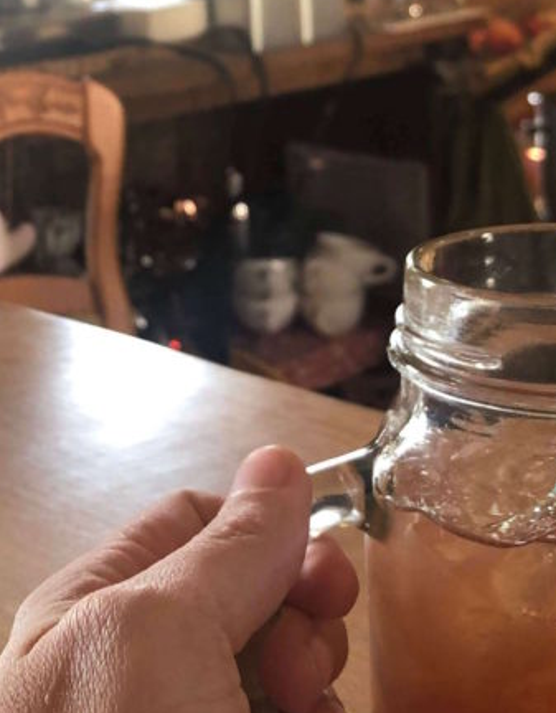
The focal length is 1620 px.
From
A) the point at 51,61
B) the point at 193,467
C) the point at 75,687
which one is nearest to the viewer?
the point at 75,687

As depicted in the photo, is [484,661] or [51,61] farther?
[51,61]

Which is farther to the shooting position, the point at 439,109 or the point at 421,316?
the point at 439,109

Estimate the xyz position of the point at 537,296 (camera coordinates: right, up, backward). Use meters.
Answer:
(0.07, 0.02, -0.45)

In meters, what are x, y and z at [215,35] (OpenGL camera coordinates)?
(-0.10, 0.52, -2.60)

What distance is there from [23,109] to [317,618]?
4.02 ft

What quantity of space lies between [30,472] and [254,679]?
1.02 feet

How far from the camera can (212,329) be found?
281 cm

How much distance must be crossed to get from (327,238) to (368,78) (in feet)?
1.18

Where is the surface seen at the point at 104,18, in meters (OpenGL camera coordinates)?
(-0.27, 0.53, -2.49)

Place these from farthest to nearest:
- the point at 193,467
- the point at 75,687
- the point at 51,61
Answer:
the point at 51,61 > the point at 193,467 > the point at 75,687

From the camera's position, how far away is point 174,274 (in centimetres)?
275

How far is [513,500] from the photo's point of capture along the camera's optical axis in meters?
0.46

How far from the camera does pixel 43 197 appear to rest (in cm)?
265

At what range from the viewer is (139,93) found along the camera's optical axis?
2.38m

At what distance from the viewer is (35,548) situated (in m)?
0.68

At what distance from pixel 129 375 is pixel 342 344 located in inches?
74.3

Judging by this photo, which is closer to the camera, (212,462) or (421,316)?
(421,316)

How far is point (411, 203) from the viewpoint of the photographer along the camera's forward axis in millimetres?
2702

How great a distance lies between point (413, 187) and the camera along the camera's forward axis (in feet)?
8.82

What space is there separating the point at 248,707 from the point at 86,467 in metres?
0.33

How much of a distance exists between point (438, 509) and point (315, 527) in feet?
0.13

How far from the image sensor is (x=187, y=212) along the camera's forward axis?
2811 mm
